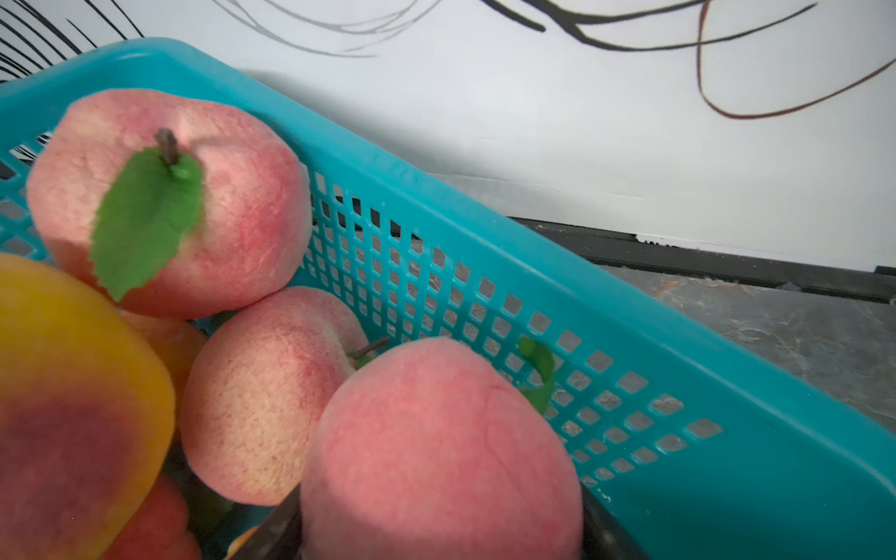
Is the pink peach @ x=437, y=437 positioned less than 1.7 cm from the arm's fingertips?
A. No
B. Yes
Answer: A. No
